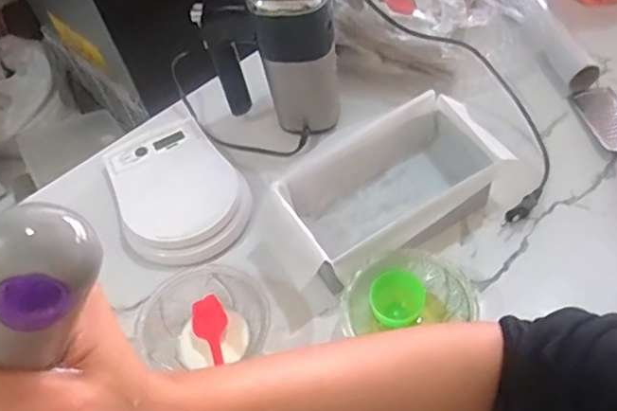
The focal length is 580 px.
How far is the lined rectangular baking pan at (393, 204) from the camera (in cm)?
62.5
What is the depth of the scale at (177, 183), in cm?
67.1
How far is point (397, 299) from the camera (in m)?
0.564
